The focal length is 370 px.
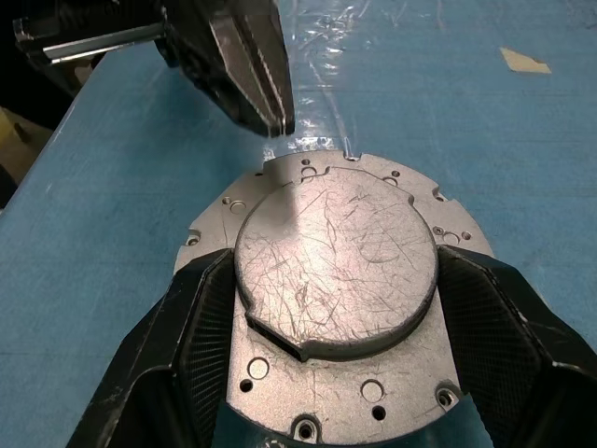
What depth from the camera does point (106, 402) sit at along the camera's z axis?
5.5 cm

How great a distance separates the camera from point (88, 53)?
13.3cm

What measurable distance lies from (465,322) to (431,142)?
13.5 cm

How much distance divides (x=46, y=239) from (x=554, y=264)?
0.742 feet

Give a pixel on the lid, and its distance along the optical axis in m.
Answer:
(336,271), 0.094 m

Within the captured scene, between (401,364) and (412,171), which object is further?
(412,171)

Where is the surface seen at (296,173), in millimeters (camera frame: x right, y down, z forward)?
(0, -17, 123)

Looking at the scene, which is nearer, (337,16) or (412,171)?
(412,171)

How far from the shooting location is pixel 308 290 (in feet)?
0.297

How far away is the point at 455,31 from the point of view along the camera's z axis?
260 mm

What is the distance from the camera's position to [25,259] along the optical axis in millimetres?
165

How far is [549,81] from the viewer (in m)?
0.224

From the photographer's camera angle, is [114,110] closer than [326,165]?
No

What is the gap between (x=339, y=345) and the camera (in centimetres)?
8.2

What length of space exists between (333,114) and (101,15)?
124mm

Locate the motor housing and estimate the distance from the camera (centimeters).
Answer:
(312, 170), 12.5 centimeters

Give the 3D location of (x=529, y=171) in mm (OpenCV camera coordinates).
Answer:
(117, -26, 183)

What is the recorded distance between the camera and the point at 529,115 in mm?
207

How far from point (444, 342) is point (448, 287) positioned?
1.4 centimetres
